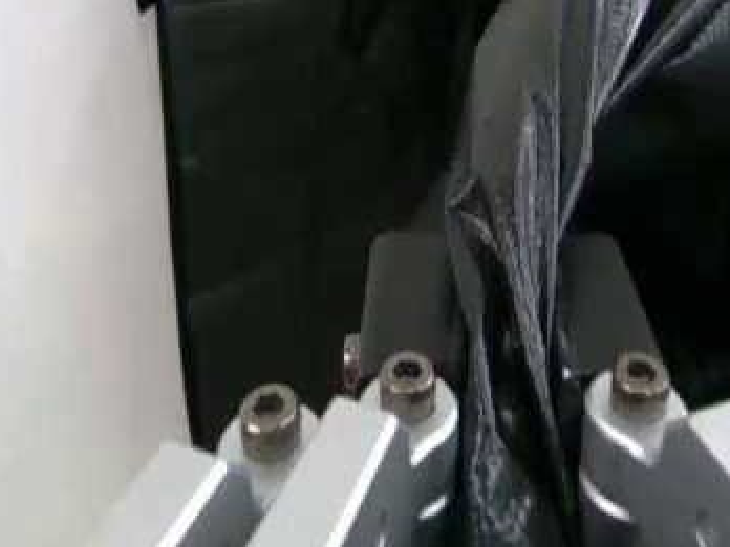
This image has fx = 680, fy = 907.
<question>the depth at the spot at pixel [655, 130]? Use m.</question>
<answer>0.132 m</answer>
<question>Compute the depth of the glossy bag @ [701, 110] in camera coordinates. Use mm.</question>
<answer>131 mm</answer>
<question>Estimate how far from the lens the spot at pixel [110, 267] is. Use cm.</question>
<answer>41.4 cm</answer>
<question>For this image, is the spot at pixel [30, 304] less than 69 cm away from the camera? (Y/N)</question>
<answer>Y</answer>
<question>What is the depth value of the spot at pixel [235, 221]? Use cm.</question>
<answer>40.0 cm</answer>
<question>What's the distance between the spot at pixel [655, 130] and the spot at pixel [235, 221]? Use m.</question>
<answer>0.299 m</answer>
